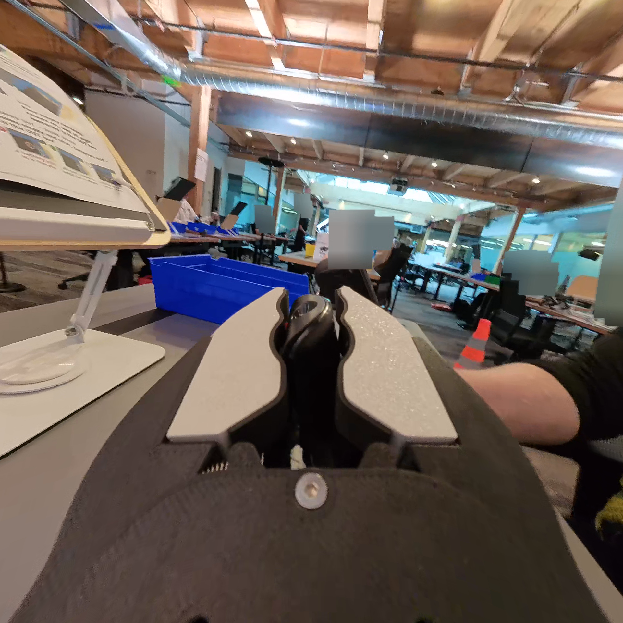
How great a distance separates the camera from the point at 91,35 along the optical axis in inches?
154.57

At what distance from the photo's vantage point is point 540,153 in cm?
362.8

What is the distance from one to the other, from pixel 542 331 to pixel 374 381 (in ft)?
10.08

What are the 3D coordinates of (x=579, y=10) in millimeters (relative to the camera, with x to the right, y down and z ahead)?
(2481, -2794, 2424)

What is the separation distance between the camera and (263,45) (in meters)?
3.60

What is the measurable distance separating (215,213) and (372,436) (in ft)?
14.59

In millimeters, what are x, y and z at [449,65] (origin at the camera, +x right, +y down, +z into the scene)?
(1746, -3106, 3299)

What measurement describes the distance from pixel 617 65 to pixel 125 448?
4596 millimetres

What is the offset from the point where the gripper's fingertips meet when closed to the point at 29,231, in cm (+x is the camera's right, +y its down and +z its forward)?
(-23.2, -5.5, 7.1)

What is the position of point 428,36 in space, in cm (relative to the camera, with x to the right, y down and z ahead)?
(138.6, -326.2, 309.7)

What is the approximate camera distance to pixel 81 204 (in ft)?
0.91

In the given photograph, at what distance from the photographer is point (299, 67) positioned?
3662 millimetres

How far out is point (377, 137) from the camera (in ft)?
12.87

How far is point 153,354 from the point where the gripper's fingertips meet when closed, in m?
0.33

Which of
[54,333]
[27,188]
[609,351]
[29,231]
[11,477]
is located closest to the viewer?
[11,477]

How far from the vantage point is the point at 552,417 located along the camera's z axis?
32.7 centimetres

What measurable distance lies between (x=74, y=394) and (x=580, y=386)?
594 mm

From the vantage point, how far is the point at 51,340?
35.5 centimetres

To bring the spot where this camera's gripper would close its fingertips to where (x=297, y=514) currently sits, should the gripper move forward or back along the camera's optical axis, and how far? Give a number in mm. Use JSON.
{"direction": "back", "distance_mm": 97}

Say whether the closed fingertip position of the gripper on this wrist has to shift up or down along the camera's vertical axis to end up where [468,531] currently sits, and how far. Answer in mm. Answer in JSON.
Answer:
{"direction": "down", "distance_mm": 47}

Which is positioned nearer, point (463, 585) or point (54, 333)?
point (463, 585)

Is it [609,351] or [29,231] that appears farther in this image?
[609,351]

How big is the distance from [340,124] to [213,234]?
255.5cm

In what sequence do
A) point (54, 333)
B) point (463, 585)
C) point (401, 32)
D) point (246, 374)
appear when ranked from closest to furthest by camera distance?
point (463, 585) < point (246, 374) < point (54, 333) < point (401, 32)

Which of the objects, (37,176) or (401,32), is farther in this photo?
(401,32)

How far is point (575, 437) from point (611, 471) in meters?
0.07

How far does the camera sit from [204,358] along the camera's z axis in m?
0.08
